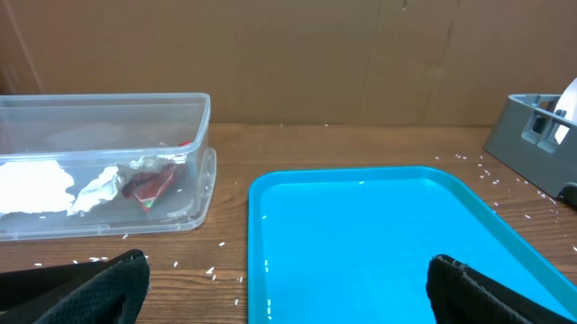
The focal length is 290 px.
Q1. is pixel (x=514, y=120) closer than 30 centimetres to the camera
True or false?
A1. False

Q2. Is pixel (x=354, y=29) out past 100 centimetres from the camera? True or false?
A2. False

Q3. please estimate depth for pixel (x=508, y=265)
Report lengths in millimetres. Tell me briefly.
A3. In this image, the depth of pixel (x=508, y=265) is roughly 307 millimetres.

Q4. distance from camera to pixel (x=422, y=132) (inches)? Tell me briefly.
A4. Pixel (x=422, y=132) lies at roughly 23.6 inches from the camera.

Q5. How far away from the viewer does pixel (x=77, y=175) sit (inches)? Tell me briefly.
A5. Pixel (x=77, y=175) lies at roughly 12.1 inches from the camera.

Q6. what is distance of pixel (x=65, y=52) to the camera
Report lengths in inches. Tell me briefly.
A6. From the viewpoint of this photo, pixel (x=65, y=52) is 21.3 inches away.

